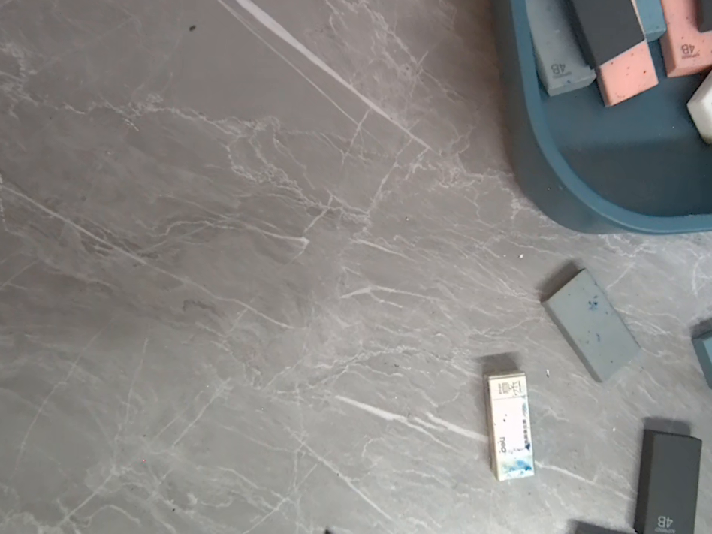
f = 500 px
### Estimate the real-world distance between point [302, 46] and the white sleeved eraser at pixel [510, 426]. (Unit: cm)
18.7 centimeters.

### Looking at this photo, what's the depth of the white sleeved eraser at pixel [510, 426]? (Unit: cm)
20.8 centimeters.

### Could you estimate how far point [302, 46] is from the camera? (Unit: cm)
24.6 centimeters.

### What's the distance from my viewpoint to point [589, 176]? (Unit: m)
0.227 meters.

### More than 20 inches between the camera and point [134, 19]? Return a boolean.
False

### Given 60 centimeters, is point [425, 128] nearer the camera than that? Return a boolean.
True

